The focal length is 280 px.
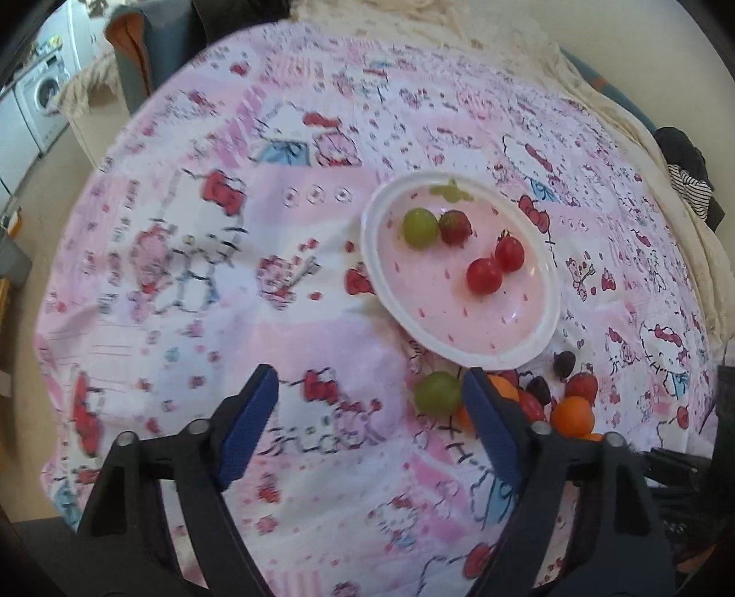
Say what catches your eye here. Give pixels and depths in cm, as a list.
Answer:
- loose green grape (437, 393): 16.7 cm

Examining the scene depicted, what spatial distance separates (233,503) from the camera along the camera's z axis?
0.123 meters

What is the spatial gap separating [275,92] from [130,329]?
1.045 ft

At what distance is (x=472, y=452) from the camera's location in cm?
16.4

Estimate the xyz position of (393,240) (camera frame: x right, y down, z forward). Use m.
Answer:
(0.021, -0.046, 0.236)

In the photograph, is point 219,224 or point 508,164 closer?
point 219,224

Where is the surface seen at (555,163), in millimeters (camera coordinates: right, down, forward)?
(302, -213, 351)

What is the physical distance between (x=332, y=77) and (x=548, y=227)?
0.366 meters

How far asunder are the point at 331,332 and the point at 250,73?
0.358m

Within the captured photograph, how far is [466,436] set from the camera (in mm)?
175

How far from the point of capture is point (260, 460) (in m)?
0.138

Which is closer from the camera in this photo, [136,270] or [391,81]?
[136,270]

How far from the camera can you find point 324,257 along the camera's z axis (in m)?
0.211

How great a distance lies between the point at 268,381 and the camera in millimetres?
99

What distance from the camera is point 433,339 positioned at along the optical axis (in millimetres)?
188

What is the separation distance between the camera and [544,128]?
1.353ft

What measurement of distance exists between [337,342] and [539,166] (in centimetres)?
38.3

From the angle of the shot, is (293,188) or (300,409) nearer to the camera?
(300,409)
